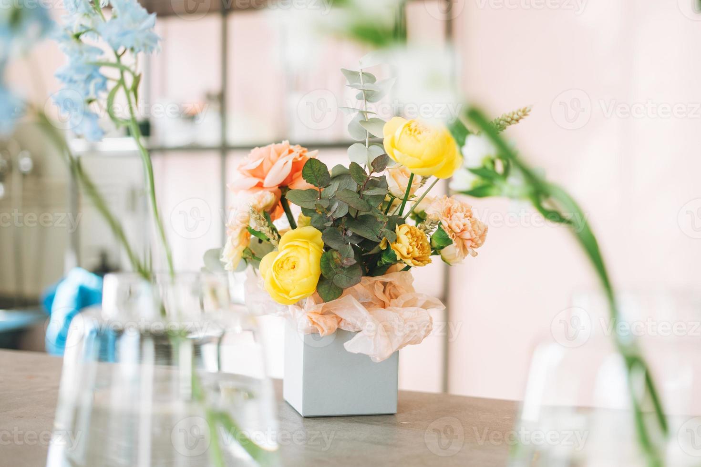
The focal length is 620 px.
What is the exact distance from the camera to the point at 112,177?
303cm

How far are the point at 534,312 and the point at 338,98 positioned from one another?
3.77ft

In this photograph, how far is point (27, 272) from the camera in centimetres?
310

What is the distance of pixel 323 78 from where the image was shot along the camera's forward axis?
256 cm

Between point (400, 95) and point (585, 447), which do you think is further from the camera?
point (400, 95)

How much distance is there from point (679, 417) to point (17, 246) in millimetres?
3376

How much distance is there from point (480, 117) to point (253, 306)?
0.55 meters

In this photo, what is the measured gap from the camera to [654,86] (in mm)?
2221

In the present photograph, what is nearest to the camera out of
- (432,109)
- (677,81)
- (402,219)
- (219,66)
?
(432,109)

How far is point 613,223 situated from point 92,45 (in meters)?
2.15

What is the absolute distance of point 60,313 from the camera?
237 cm

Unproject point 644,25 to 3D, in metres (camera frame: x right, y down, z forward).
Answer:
(1.05, -0.74, 2.21)

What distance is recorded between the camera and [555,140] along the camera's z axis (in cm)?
232

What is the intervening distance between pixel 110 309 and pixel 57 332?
2.10 metres

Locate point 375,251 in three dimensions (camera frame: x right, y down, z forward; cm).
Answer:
(3, 2, 69)

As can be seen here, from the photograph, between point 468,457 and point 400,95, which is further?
point 400,95

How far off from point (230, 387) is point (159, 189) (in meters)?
2.60

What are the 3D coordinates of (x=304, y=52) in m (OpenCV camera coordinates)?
(-0.19, -0.76, 2.59)

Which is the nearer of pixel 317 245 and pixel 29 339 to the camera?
pixel 317 245

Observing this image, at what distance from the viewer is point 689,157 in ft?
7.21

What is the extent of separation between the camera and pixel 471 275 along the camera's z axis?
7.88ft

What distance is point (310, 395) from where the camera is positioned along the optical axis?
724 millimetres

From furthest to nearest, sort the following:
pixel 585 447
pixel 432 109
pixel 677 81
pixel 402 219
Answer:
1. pixel 677 81
2. pixel 402 219
3. pixel 432 109
4. pixel 585 447
